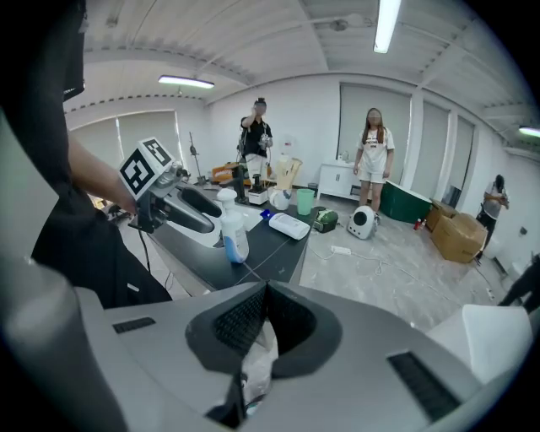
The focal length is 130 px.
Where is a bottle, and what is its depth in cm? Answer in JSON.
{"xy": [237, 248], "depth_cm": 26.7}
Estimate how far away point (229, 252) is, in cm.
27.2
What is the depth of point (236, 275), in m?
0.267
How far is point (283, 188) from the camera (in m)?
0.505
